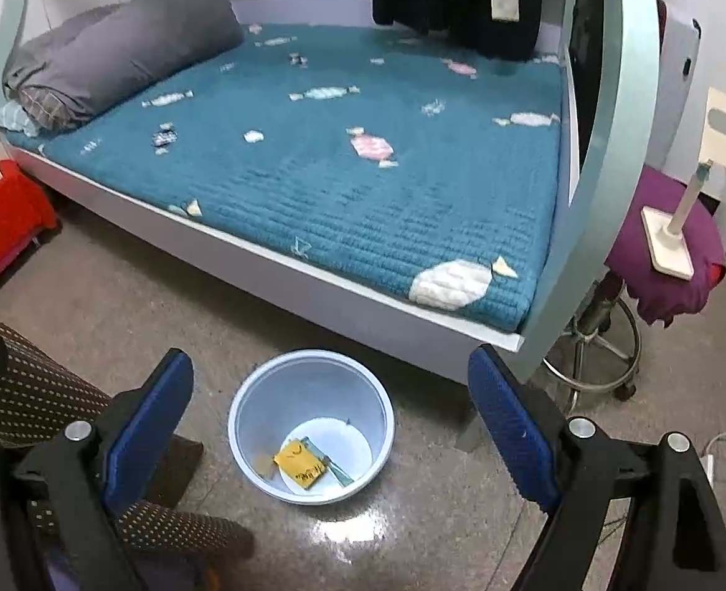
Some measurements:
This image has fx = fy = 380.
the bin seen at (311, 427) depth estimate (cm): 78.6
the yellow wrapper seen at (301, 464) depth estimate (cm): 70.7
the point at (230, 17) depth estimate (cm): 113.6
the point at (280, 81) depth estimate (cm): 93.8
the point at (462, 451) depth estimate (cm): 75.7
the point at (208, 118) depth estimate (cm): 81.2
